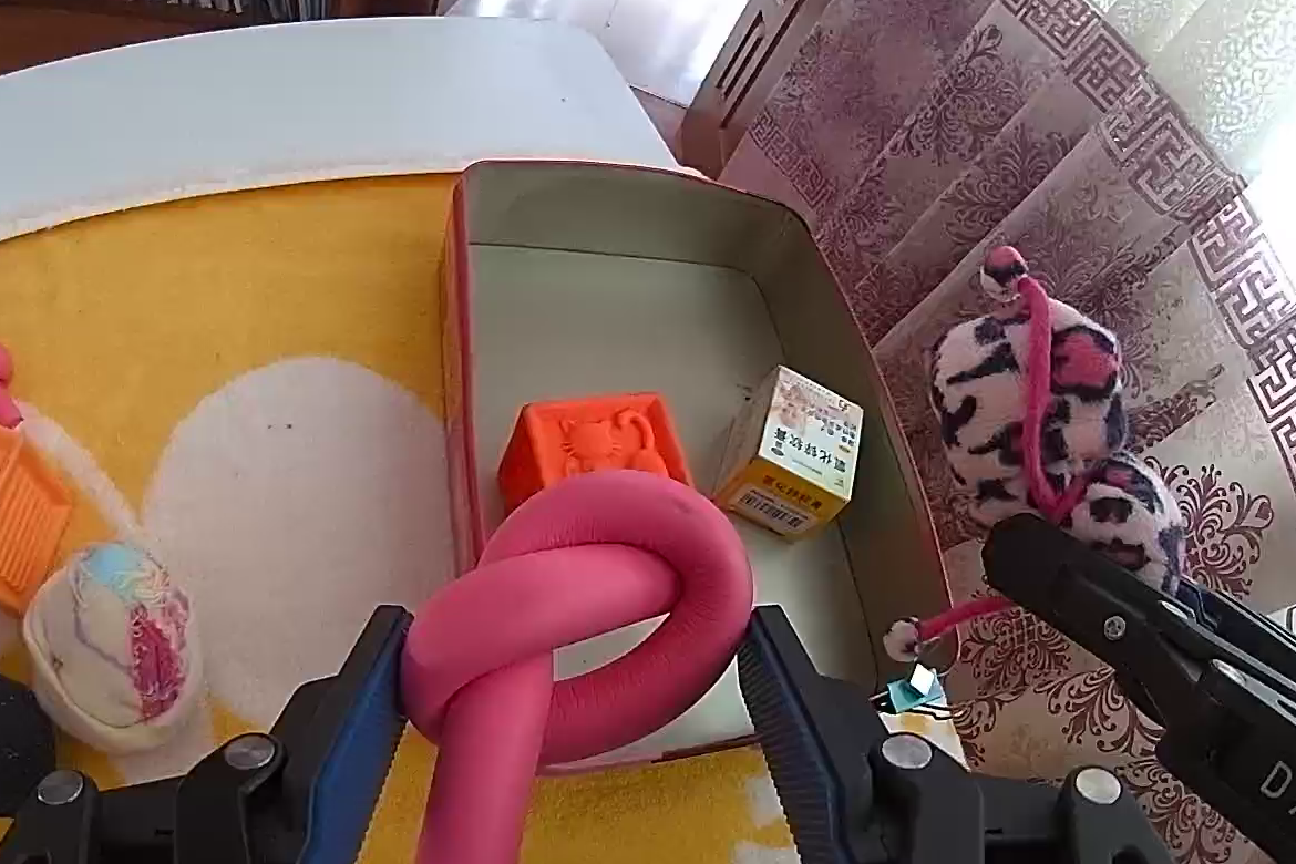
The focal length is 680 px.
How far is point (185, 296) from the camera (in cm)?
27.2
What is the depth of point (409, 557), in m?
0.250
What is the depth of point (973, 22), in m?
0.525
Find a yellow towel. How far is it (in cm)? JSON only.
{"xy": [304, 284], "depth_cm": 29.3}
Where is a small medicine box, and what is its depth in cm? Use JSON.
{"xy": [791, 461], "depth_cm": 26.1}
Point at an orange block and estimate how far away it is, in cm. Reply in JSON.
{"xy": [592, 450], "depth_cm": 23.1}
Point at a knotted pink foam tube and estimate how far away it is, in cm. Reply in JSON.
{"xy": [569, 616], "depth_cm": 10.5}
